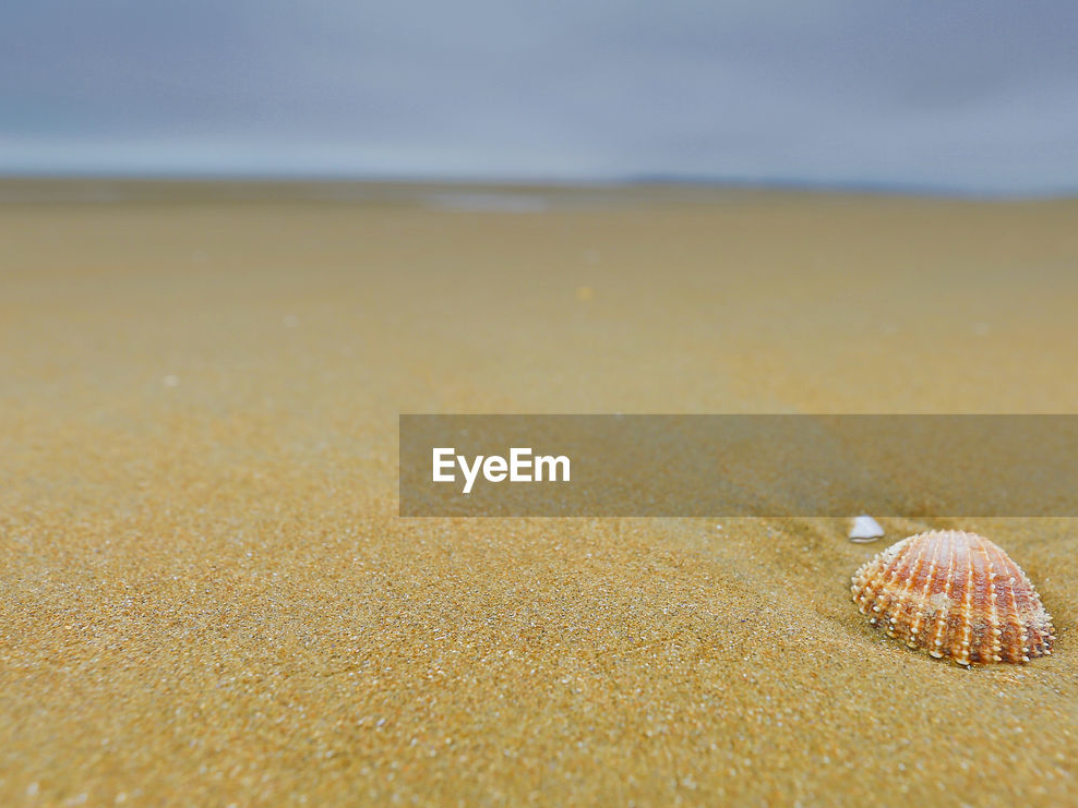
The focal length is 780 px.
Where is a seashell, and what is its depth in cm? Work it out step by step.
Position in the image: (954, 600)
Edge pixels: (858, 568), (1053, 630)
Span in the image = √((1053 - 858)² + (630 - 568)²) = 205 px
True span ≈ 4.6 cm
Distance from the camera = focal length × true span / span in the image = 780 × 4.6 / 205 = 17.5 cm
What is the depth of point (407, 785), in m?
0.133
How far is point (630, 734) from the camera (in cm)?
14.5
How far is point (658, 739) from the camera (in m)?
0.144
